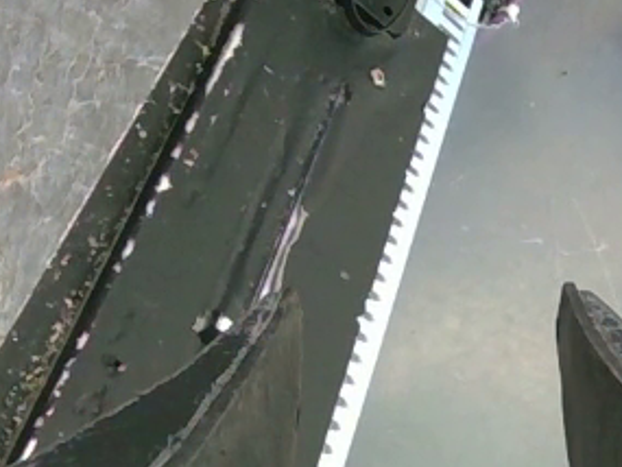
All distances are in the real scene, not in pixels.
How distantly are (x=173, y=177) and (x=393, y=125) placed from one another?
0.433 feet

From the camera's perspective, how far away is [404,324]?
1.505 feet

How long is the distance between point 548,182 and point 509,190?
38 mm

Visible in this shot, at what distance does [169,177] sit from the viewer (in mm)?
407

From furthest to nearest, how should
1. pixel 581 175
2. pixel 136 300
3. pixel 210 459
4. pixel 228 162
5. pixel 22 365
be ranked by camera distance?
1. pixel 581 175
2. pixel 228 162
3. pixel 136 300
4. pixel 22 365
5. pixel 210 459

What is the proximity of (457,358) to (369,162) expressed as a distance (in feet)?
0.353

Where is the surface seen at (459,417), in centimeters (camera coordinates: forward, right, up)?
(46.2, 7.4, -9.0)

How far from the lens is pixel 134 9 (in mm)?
420

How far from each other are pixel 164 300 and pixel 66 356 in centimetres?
4.5

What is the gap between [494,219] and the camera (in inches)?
20.30

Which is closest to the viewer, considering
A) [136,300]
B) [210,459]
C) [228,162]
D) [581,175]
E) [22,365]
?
[210,459]

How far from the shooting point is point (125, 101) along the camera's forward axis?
40.6 centimetres

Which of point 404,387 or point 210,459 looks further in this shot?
point 404,387

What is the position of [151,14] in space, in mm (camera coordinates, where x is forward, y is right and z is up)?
(425, -69, 97)

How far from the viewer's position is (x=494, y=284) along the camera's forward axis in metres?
0.502

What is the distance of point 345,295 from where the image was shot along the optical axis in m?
0.441

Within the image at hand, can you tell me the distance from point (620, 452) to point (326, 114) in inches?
14.99

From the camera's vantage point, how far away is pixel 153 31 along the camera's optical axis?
1.390ft

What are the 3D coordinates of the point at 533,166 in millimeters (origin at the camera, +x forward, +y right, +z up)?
(550, 133, 40)

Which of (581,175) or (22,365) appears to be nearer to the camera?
(22,365)

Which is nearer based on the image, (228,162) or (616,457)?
(616,457)

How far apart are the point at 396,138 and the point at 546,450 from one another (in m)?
0.182

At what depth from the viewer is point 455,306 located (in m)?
0.482
